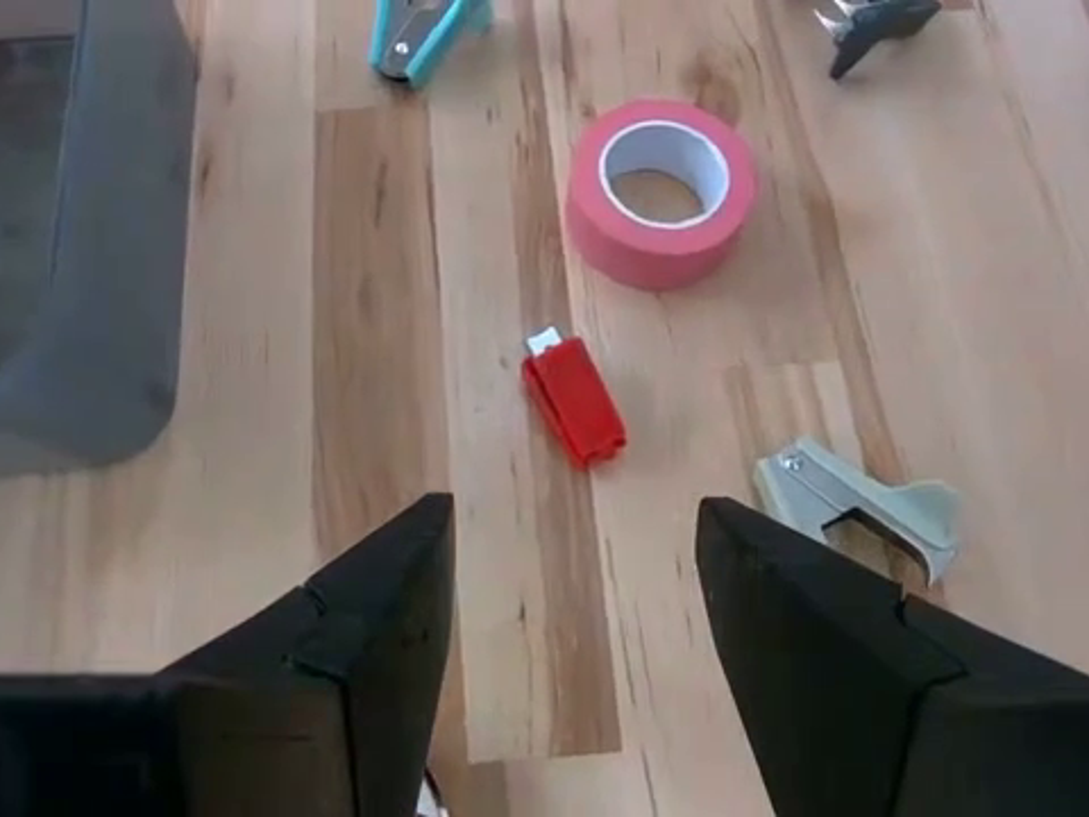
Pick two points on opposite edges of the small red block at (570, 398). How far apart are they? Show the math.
Actual size ≈ 2.1 cm
Edges: (541, 413), (601, 383)
Size in pixels = √((601 − 541)² + (413 − 383)²) = 67 px
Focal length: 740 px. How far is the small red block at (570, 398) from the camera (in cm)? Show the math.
Distance = focal length × actual size ÷ size in pixels = 740 × 2.1 ÷ 67 = 23.2 cm
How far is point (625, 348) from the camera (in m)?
0.25
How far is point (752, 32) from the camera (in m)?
0.29
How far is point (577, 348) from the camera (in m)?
0.22
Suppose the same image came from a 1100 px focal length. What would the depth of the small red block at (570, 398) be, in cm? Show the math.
Distance = focal length × actual size ÷ size in pixels = 1100 × 2.1 ÷ 67 = 34.5 cm
